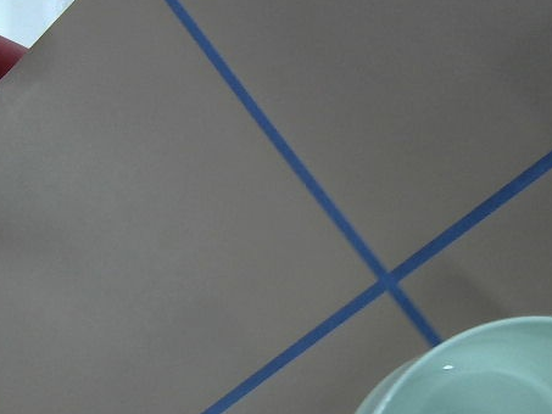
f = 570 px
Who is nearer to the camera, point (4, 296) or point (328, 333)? point (328, 333)
